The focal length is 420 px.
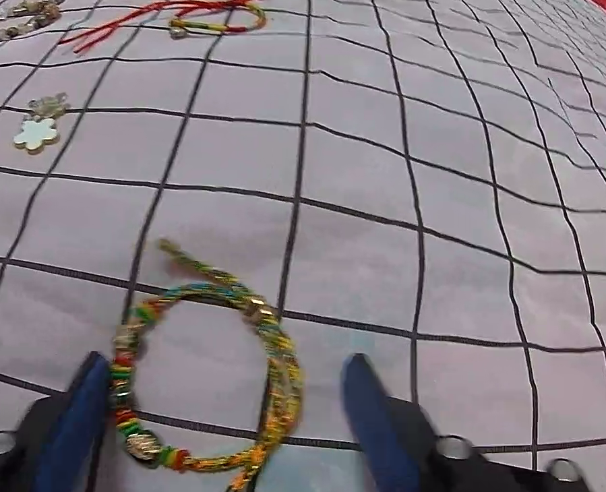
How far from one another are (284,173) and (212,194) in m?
0.028

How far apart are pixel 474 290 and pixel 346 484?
3.27 inches

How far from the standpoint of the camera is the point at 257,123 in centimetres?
16.3

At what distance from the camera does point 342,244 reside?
5.53 inches

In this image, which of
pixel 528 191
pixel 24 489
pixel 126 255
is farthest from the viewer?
pixel 528 191

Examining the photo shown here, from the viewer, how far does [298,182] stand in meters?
0.150

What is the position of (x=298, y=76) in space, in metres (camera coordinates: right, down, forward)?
(0.000, -0.080, 0.185)

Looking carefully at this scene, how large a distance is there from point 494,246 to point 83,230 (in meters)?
0.157

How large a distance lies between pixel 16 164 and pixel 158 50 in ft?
0.311

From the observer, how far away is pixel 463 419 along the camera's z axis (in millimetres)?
118

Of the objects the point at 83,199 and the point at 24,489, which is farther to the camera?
the point at 83,199

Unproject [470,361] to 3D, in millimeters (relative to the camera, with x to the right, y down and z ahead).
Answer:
(58, 38, 129)

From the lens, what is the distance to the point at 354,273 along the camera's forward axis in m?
0.136

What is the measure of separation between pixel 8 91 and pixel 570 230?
289 mm

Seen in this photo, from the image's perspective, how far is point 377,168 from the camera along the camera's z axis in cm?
16.3

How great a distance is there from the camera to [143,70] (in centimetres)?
17.5

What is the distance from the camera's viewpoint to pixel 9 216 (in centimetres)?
12.3

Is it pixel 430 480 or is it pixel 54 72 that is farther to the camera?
pixel 54 72

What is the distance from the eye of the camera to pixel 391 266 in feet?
0.462

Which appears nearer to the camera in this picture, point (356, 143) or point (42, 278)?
point (42, 278)

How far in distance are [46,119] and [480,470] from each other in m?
0.197

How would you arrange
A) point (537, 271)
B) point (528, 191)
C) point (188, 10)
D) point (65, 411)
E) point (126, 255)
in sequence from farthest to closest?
point (188, 10), point (528, 191), point (537, 271), point (126, 255), point (65, 411)

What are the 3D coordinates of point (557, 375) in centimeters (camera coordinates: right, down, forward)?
(10.0, 4.6, 13.3)
